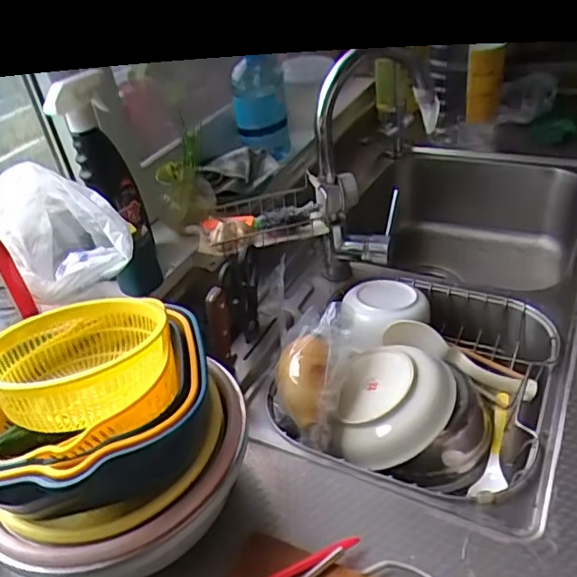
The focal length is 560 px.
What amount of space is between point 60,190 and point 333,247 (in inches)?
15.71

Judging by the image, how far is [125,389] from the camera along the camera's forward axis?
0.506m

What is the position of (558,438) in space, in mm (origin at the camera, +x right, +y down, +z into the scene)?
(290, 161, 599)

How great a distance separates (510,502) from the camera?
1.807 ft

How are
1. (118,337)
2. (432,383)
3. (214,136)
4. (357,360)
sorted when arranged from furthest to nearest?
(214,136) → (357,360) → (432,383) → (118,337)

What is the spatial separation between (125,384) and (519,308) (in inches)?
22.04

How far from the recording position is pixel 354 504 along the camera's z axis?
55.1 cm

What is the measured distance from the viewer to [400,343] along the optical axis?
0.714m

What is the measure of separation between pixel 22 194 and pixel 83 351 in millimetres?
234

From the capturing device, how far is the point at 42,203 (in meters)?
0.696

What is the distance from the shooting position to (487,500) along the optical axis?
55.0 cm

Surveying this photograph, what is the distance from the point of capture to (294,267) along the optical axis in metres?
1.134

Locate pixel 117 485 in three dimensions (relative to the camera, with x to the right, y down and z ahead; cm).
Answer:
(-14.5, 16.6, 47.0)

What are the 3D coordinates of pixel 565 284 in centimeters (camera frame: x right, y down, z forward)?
(44.4, -0.7, 89.3)

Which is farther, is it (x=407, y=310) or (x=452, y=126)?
(x=452, y=126)

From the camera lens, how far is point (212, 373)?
572mm

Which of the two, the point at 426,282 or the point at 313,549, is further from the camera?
the point at 426,282

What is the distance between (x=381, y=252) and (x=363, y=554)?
0.449 meters

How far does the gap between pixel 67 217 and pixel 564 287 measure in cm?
74.6

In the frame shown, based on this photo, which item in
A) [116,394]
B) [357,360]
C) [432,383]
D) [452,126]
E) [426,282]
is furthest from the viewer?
[452,126]

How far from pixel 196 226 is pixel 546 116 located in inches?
38.26

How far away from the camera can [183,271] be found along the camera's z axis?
856mm

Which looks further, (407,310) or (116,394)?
(407,310)
